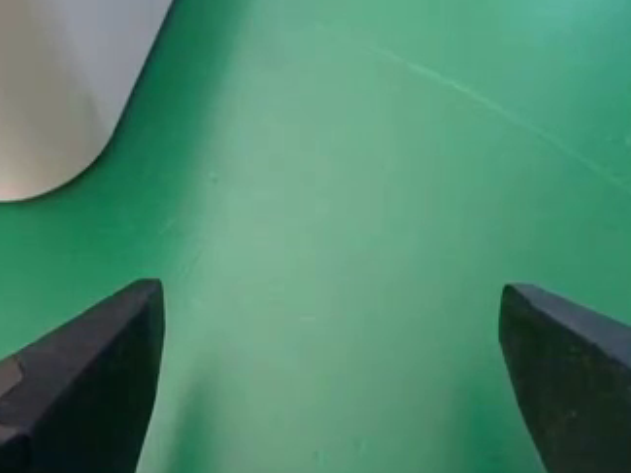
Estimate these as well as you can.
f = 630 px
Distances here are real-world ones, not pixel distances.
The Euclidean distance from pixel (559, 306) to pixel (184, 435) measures 0.075 m.
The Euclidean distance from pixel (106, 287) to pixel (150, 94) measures 0.057 m.
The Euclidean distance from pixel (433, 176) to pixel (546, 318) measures 0.067 m.
